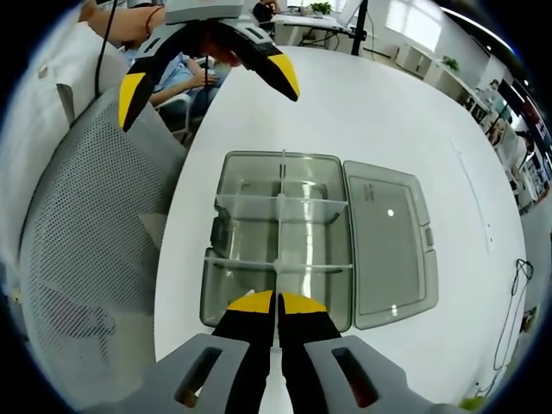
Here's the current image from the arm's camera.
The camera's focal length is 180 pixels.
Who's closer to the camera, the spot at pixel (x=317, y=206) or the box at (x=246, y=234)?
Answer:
The spot at pixel (x=317, y=206).
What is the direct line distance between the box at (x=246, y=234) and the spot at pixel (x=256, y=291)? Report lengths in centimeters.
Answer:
6.0 cm.
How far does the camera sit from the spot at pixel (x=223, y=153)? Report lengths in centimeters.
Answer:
23.2 cm.
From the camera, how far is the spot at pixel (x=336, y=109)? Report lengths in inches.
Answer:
10.9 in.
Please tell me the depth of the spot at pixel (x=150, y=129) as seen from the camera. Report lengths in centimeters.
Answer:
18.0 cm.
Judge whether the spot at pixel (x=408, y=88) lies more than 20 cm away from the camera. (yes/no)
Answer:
Yes.
